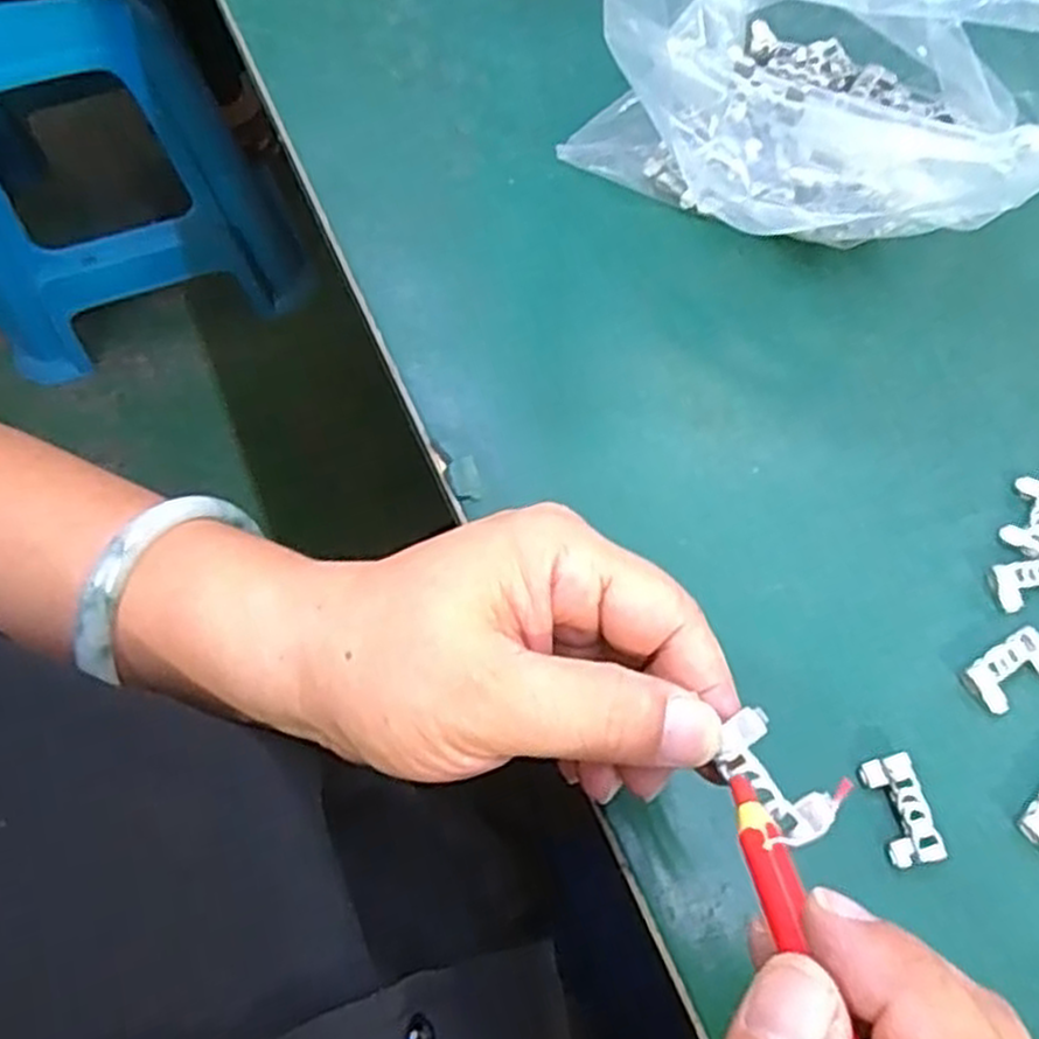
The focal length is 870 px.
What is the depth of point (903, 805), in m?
0.260
